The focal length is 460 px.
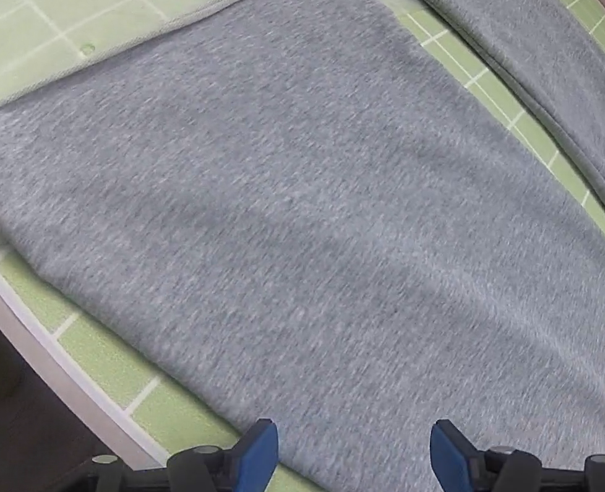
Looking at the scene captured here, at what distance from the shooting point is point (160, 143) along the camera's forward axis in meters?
0.181

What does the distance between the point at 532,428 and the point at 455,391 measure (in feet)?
0.186

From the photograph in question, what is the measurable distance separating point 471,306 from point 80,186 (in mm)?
179

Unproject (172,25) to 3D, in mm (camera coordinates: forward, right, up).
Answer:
(198, -64, 107)

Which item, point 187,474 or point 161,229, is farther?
point 161,229

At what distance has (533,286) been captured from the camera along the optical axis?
0.771 ft

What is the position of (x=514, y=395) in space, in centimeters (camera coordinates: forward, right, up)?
(20.4, 10.6, -7.3)

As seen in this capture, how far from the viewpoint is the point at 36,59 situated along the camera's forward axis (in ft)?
0.583

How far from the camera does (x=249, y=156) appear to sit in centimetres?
19.3

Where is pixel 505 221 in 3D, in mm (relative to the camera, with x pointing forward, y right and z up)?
(242, 113, 16)

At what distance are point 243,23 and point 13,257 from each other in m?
0.156

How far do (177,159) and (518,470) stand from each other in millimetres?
161

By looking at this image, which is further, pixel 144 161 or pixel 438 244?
pixel 438 244

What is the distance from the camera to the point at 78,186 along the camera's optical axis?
16.0 cm

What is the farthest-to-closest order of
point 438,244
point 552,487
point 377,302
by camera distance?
point 438,244
point 377,302
point 552,487

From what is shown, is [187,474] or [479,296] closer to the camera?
[187,474]

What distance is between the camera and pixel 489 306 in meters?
0.211

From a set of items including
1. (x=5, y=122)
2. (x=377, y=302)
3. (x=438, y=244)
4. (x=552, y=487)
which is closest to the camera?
(x=552, y=487)

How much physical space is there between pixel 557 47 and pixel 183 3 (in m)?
0.323

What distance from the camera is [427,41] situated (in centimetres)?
27.5

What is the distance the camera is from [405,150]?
22.9 centimetres

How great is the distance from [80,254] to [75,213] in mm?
16

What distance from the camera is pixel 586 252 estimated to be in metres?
0.262
